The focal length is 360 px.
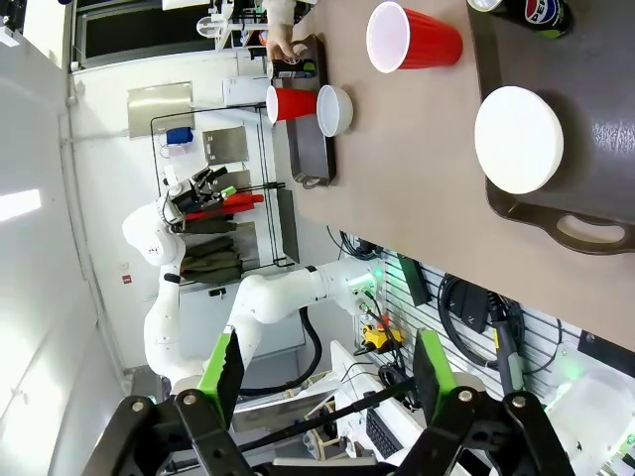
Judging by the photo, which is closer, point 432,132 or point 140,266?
point 432,132

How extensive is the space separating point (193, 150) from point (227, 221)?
960mm

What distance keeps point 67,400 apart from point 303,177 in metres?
3.367

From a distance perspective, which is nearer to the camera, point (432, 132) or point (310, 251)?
point (432, 132)

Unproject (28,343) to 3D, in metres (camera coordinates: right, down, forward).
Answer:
(-2.506, 0.834, 2.255)

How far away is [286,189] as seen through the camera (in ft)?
13.779

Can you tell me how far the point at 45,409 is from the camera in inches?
87.70

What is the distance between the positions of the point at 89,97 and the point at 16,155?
4.703ft

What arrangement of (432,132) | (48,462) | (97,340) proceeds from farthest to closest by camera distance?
(97,340) > (48,462) > (432,132)

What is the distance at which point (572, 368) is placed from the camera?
1.547 feet

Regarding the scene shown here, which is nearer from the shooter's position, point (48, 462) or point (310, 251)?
point (48, 462)

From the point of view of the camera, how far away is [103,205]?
378.9 cm

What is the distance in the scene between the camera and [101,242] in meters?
3.876

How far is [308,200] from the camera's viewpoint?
109.1 centimetres

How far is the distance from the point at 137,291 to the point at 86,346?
100.8 cm

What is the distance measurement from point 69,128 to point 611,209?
15.587 feet

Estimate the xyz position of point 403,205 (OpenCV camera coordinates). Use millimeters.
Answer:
(145, -72, 634)

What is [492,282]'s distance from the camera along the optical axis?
462 mm

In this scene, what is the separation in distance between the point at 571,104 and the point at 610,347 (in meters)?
0.348

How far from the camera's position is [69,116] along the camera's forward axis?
3.382m

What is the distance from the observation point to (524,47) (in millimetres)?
320

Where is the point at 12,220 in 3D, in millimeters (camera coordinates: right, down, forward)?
(-2675, -217, 2278)

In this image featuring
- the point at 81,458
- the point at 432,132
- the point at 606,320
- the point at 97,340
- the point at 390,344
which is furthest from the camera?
the point at 97,340
